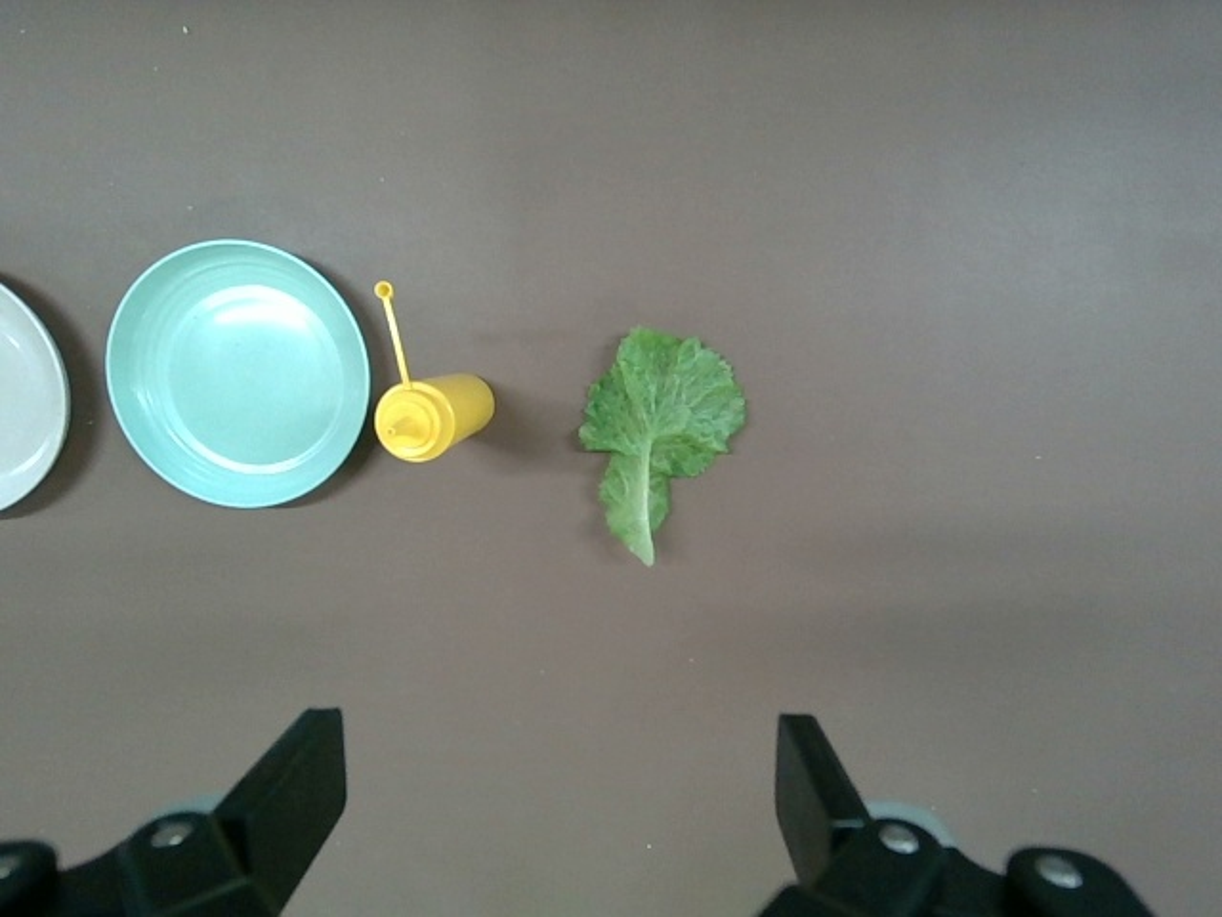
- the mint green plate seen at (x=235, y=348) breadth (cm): 20.0
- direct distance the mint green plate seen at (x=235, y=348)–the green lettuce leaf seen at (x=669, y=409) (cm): 33.6
